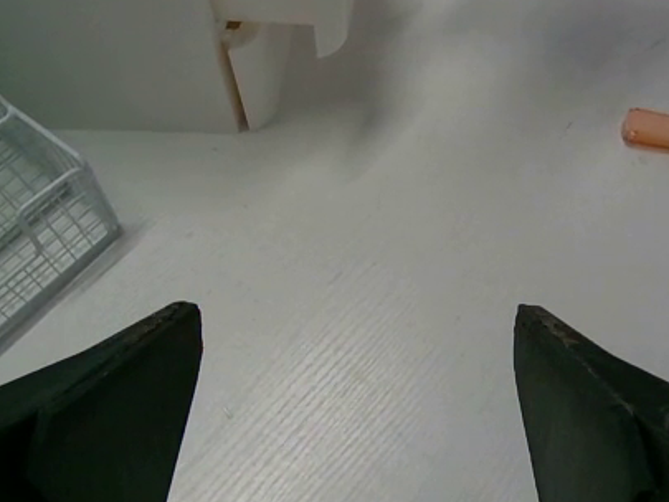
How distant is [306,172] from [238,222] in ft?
0.189

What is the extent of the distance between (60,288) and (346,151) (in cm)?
20.5

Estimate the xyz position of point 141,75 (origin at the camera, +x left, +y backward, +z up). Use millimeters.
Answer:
(123, -421, 112)

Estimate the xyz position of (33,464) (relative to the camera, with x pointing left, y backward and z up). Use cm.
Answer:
(3.7, -8.2, -2.6)

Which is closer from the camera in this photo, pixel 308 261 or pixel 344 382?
pixel 344 382

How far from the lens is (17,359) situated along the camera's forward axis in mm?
394

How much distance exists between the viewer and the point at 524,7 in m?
0.511

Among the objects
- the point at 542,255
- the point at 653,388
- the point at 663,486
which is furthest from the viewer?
the point at 542,255

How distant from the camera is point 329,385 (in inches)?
14.64

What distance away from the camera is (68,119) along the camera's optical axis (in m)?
0.468

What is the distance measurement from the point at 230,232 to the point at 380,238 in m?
0.098

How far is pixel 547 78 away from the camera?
0.473 meters

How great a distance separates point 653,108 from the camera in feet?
1.486

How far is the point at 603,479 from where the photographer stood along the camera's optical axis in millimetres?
86

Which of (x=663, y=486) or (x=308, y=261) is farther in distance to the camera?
(x=308, y=261)

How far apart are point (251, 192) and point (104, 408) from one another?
1.136 feet

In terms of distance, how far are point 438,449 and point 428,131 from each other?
22.0cm

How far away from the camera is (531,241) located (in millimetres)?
407

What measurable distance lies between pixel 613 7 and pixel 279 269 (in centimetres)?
34.5

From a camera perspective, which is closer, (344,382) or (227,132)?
(344,382)

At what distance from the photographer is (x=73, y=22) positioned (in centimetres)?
38.6

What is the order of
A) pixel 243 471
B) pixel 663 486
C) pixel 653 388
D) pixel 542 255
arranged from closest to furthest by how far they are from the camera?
pixel 663 486 < pixel 653 388 < pixel 243 471 < pixel 542 255

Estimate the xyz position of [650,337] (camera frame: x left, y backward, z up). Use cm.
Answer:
(-18.6, -37.1, -5.1)
